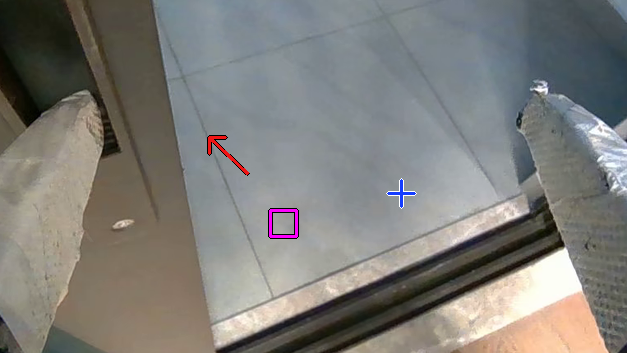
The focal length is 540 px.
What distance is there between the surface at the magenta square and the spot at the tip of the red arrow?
26.7 cm

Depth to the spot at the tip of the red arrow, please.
123.2 cm

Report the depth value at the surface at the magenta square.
119.3 cm

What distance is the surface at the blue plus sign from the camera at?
126.4 cm

